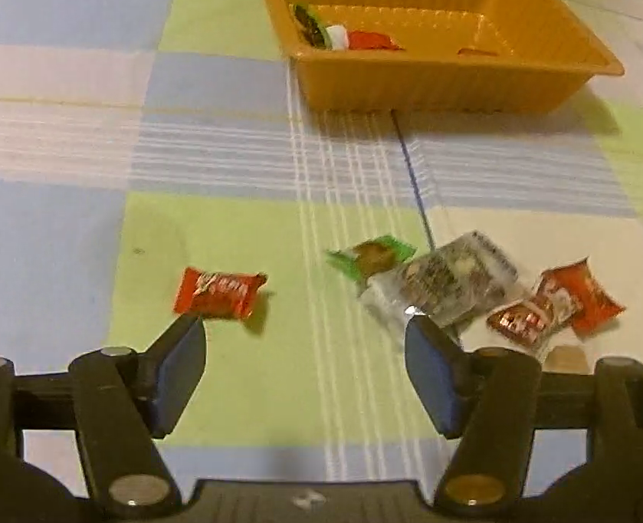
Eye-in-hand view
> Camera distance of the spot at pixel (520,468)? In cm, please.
6.9 centimetres.
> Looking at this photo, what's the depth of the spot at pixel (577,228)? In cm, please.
Roughly 36.7 centimetres from the viewpoint.
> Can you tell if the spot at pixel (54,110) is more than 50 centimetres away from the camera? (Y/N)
N
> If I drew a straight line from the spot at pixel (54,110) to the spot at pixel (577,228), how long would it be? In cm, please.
Estimated: 36.8 centimetres.
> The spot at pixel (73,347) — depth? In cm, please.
Around 25.5 centimetres.
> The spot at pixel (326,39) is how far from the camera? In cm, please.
Its depth is about 41.0 centimetres.
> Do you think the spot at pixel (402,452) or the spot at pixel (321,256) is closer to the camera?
The spot at pixel (402,452) is the nearer one.
